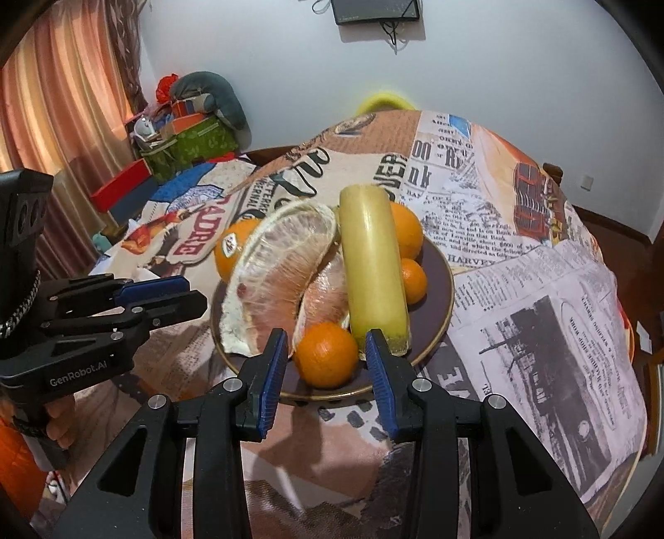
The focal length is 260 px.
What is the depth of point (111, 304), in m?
0.136
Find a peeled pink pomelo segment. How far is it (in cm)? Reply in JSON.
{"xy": [284, 251], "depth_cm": 16.6}
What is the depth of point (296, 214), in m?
0.170
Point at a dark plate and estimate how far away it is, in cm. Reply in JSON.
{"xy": [430, 317], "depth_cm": 16.0}
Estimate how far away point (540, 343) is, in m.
0.140
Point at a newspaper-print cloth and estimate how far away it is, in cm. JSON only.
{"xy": [326, 474], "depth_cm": 11.2}
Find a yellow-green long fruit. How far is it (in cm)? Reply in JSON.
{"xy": [377, 298], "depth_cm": 14.3}
